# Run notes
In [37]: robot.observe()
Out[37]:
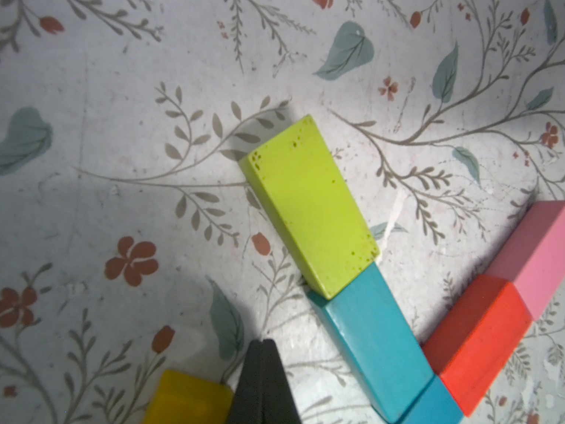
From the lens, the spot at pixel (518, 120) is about 6.3 in away.
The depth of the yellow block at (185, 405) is 3.1 in.
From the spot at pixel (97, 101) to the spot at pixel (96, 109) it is 0.1 in.
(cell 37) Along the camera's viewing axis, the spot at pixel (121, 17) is 3.2 in out.
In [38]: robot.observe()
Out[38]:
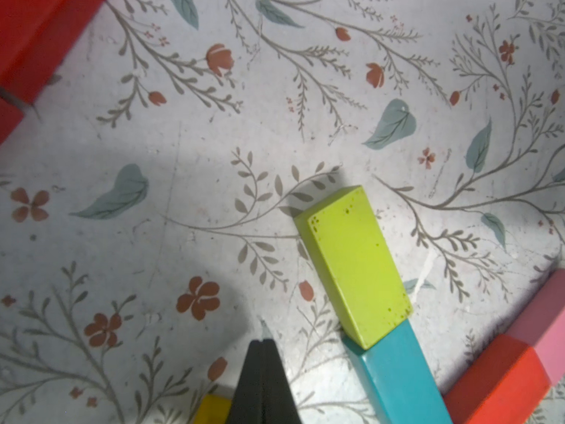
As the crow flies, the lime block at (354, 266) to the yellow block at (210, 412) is 3.1 in.
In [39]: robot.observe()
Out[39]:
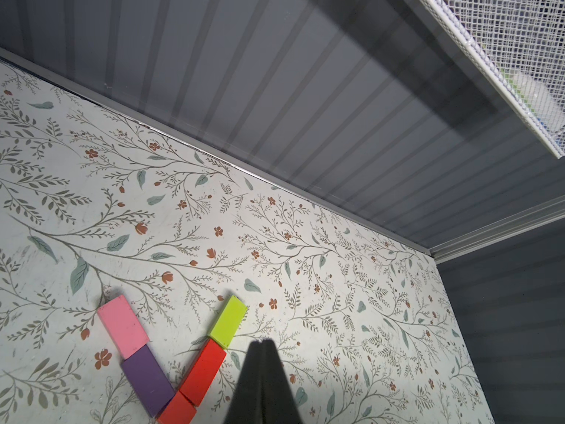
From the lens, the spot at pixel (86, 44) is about 13.8 in away.
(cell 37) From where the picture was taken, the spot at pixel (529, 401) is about 6.7 in away.
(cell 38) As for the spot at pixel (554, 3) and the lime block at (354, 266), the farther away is the spot at pixel (554, 3).
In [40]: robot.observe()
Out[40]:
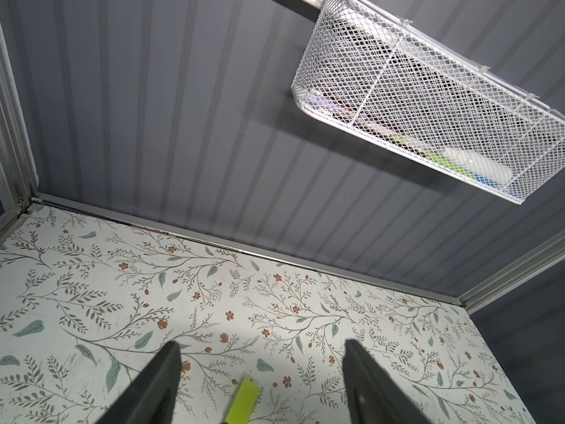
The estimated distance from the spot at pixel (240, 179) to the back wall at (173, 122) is 6.2 in.
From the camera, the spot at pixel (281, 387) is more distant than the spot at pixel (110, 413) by 14.0 in.
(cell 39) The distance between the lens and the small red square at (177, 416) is 10.0 in.
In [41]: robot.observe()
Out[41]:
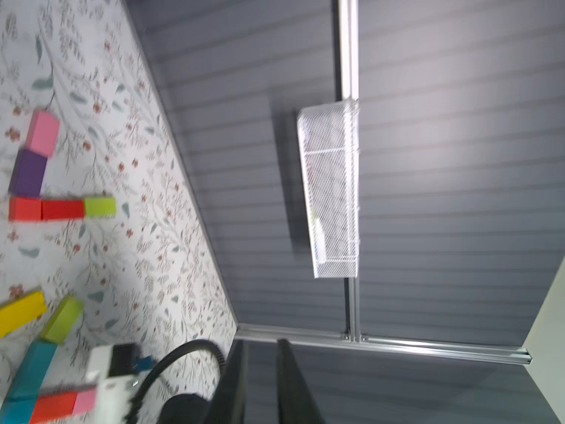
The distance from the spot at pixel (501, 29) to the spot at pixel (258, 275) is 31.9 in.
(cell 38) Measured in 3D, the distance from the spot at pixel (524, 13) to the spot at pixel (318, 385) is 9.3 in.
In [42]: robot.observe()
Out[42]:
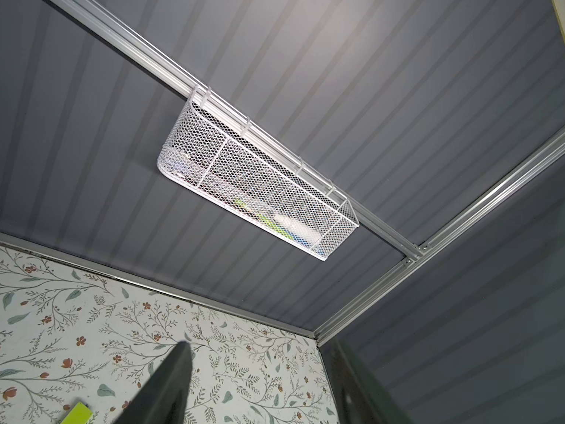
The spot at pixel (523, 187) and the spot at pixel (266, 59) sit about 29.0 in from each other.
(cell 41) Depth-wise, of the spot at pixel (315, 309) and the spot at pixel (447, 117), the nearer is the spot at pixel (447, 117).
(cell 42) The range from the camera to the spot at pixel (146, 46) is 14.3 in.
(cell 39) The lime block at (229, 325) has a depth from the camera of 13.0 in.
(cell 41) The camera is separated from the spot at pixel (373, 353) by 35.6 in.
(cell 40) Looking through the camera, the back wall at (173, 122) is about 16.5 in away.
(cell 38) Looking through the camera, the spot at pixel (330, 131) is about 4.7 in away.
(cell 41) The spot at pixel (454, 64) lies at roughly 20.3 in from the camera.
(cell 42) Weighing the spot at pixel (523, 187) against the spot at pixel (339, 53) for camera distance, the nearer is the spot at pixel (339, 53).
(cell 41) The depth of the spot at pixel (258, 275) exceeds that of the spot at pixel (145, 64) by 13.0 in.
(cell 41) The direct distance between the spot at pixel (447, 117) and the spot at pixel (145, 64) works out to 26.8 in.
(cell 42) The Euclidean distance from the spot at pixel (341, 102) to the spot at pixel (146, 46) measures 13.9 in.
